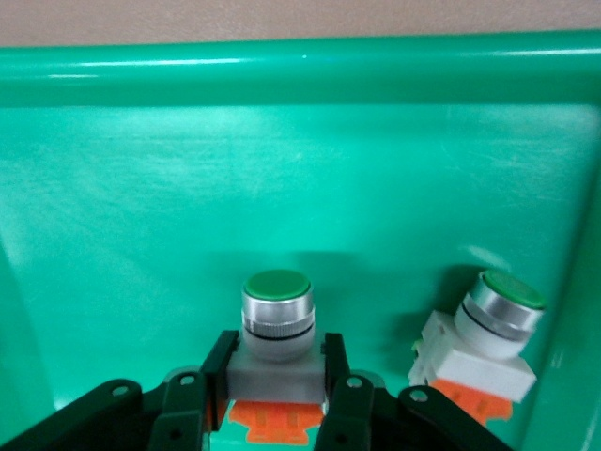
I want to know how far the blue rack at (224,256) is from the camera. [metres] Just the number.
not visible
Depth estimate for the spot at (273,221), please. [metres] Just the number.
0.165
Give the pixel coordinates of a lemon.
lemon not visible
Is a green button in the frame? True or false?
true
